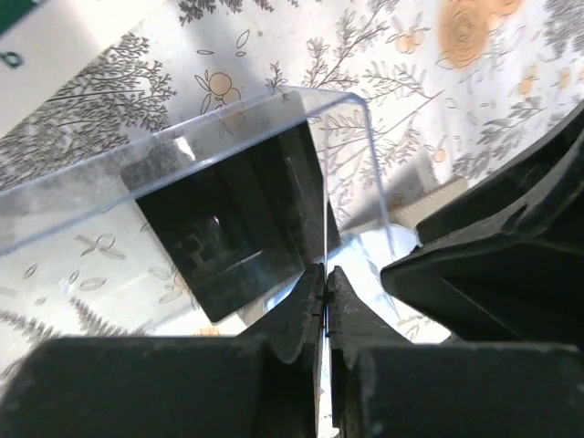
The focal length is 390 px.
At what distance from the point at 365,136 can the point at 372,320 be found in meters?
0.153

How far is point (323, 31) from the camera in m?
0.190

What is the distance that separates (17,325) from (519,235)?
7.76 inches

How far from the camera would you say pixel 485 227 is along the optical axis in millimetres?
104

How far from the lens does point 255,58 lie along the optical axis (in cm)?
18.1

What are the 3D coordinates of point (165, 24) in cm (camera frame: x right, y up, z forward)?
(-5.0, 7.8, 16.2)

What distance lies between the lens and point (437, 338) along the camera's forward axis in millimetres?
325

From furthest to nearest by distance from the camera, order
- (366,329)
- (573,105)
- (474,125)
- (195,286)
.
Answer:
(573,105) → (474,125) → (195,286) → (366,329)

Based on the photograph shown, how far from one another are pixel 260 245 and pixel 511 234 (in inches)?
5.21

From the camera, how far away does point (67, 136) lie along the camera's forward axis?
0.529ft

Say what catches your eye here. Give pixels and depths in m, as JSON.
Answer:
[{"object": "black credit card", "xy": [224, 227], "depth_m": 0.191}]

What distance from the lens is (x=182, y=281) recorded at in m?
0.204

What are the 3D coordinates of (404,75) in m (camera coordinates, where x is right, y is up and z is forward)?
(0.065, 0.082, 0.219)

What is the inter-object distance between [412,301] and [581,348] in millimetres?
56

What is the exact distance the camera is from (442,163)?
255mm

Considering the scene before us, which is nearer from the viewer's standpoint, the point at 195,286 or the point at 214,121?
the point at 214,121

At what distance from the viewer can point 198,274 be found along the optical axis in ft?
0.657

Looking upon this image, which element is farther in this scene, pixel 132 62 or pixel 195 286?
pixel 195 286
